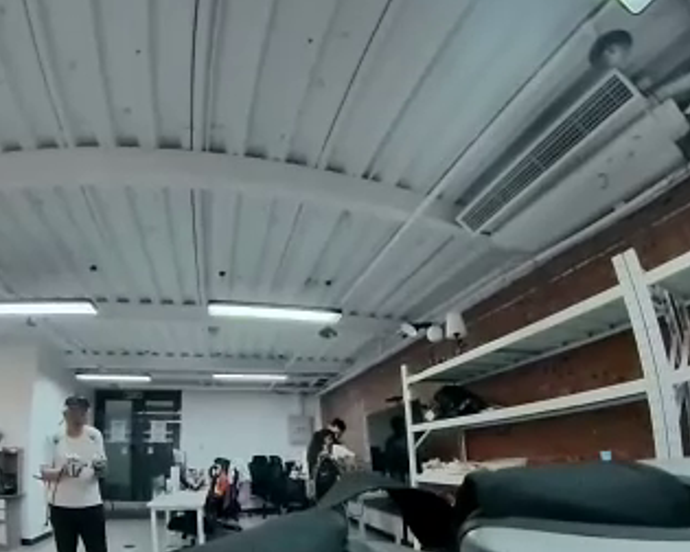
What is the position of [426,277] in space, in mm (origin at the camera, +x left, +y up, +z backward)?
(-842, 6, -3471)

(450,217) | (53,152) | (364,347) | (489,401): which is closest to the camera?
(53,152)

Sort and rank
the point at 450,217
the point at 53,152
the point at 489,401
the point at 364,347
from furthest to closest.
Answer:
the point at 364,347 > the point at 489,401 > the point at 450,217 > the point at 53,152

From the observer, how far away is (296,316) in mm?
3112

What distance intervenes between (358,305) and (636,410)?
2.98m

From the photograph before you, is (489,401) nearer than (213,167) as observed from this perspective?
No

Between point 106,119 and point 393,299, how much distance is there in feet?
10.40

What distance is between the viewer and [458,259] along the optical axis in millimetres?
3163

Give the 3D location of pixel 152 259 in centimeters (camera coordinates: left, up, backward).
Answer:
(169.8, 22.0, -275.6)

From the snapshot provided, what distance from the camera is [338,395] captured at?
5393 millimetres

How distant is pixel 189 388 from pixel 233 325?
67.57 inches

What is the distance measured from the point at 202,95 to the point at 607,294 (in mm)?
2199

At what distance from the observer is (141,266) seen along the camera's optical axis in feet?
9.24

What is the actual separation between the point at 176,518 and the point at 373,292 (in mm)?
3710

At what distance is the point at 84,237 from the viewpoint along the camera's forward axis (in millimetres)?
2329

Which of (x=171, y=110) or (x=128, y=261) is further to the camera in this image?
(x=128, y=261)

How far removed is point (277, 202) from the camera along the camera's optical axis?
2395 mm

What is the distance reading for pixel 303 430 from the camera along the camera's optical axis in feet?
16.86

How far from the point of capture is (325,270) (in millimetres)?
3258

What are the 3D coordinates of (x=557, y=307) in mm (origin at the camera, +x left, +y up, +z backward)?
(-1627, -164, -2327)

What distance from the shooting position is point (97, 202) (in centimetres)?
206.3

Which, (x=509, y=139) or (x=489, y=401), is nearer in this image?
(x=509, y=139)

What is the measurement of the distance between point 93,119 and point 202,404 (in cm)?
443.9
